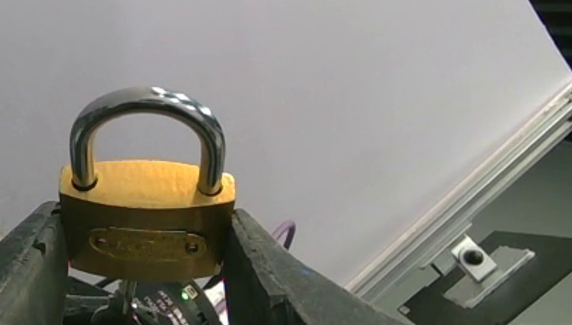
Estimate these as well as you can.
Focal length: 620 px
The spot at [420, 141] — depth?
approximately 94.9cm
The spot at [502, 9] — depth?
approximately 92.9cm
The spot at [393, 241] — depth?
approximately 98.7cm
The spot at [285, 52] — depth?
approximately 83.5cm
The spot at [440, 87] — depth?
approximately 93.3cm
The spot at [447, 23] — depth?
approximately 90.4cm
